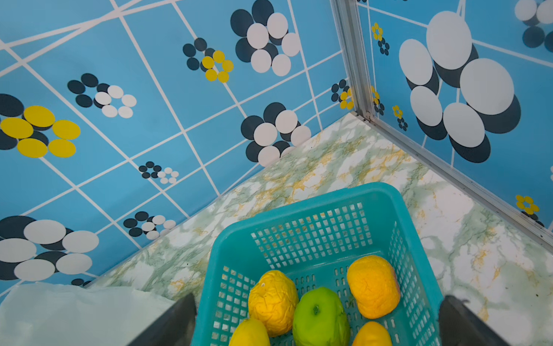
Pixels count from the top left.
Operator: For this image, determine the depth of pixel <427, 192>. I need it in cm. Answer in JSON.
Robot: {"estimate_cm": 37.8}
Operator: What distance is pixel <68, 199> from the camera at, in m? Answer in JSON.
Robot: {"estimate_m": 0.526}
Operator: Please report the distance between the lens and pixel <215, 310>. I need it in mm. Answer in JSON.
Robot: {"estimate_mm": 312}
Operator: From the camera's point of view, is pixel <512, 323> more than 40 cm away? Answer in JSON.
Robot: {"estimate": false}
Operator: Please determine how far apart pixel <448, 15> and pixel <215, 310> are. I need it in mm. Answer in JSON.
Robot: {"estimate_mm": 461}
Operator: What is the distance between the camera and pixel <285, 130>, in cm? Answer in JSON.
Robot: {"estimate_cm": 59.4}
